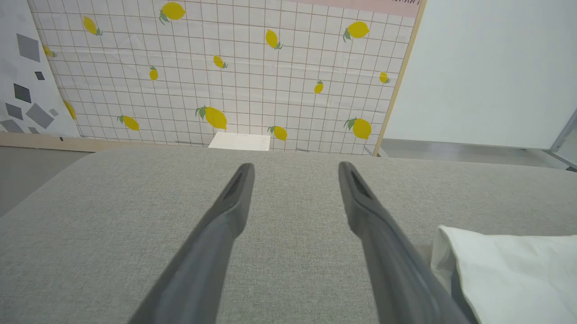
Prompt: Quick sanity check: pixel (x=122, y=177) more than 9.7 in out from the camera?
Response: yes

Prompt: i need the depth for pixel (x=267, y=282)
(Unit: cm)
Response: Estimated at 19.8 cm.

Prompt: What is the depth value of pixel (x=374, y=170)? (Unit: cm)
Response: Its depth is about 37.0 cm.

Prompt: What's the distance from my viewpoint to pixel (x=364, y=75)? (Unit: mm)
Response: I'd say 816 mm.

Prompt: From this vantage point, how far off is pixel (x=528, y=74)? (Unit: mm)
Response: 993 mm or so.

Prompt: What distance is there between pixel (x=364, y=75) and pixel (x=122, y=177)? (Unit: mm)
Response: Somewhere around 796 mm.

